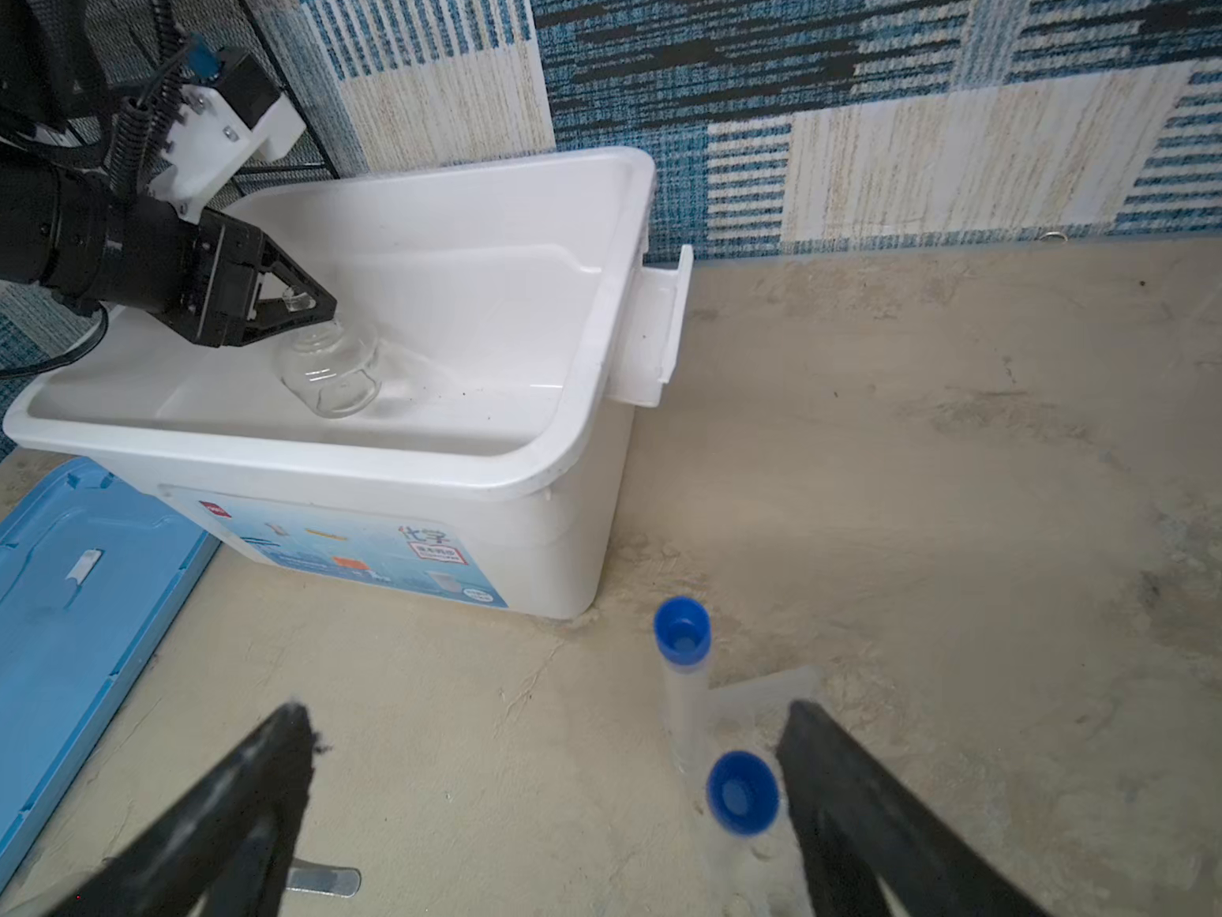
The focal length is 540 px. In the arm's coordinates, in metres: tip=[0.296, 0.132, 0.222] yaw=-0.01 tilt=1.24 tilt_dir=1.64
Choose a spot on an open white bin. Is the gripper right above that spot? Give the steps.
Open white bin: at (290, 453)
Spot straight below the gripper: (646, 888)
Error right in the picture: about -0.111 m
Error up in the picture: about 0.116 m
Picture right, in the arm's axes = (cos(yaw), sin(yaw)) = (cos(-0.01), sin(-0.01)) = (1.000, -0.010)
Picture up, in the arm's axes = (-sin(yaw), cos(yaw)) = (0.010, 1.000)
Move = error right * picture right + error up * picture up = -0.111 * (1.000, -0.010) + 0.116 * (0.010, 1.000) = (-0.110, 0.117) m
New position = tip + move = (0.296, 0.132) + (-0.110, 0.117) = (0.186, 0.249) m
Length of the move = sqrt((-0.110)^2 + 0.117^2) = 0.161 m
Lined up (within 0.02 m)? 0.161 >= 0.02, so no
